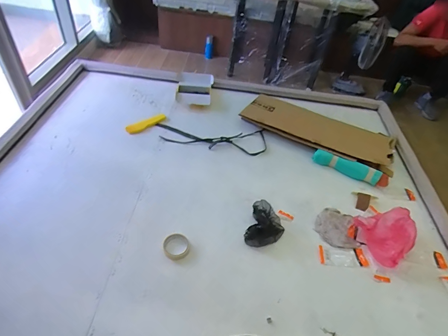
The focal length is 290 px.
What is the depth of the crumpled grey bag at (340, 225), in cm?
113.1
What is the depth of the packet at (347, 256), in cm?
105.3
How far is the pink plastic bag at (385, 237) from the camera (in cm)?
107.7
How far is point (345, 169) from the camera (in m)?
1.312
